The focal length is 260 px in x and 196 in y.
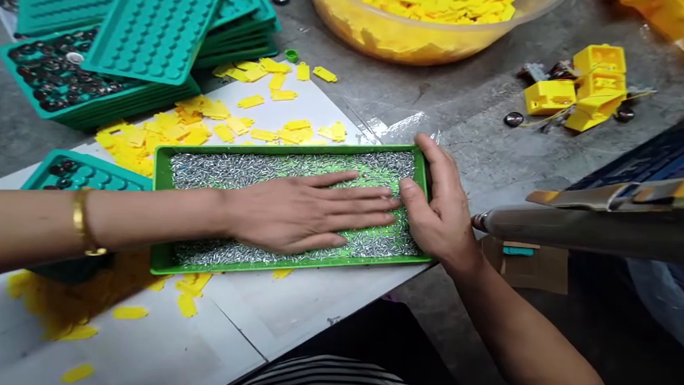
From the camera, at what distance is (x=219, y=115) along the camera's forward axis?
0.278 m

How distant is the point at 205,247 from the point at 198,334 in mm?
113

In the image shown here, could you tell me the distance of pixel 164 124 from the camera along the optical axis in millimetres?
265

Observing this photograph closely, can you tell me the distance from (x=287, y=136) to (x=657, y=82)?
1.565 ft

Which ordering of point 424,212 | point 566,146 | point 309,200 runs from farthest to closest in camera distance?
point 566,146 > point 309,200 > point 424,212

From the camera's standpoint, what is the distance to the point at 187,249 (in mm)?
241

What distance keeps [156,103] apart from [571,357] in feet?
1.663

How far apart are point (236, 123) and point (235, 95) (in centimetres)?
4.2

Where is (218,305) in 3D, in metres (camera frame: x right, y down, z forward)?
(-0.121, 0.148, 0.252)

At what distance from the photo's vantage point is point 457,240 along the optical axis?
0.206 m

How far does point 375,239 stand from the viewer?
0.840 ft

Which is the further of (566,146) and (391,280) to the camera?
(566,146)

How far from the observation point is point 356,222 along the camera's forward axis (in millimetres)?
239

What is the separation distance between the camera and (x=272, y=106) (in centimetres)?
28.4

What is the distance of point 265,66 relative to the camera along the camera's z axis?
0.289 m

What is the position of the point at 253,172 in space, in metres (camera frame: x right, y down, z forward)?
(-0.088, -0.027, 0.258)

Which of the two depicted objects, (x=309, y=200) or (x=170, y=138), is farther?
(x=170, y=138)

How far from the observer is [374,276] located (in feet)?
0.867

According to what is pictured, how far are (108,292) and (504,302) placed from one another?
362 mm

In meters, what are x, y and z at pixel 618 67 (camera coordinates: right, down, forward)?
(0.328, -0.195, 0.303)

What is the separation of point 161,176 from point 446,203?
0.253 metres

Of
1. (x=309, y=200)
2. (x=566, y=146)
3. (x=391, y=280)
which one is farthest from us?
(x=566, y=146)

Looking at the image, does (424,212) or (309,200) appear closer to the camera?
(424,212)
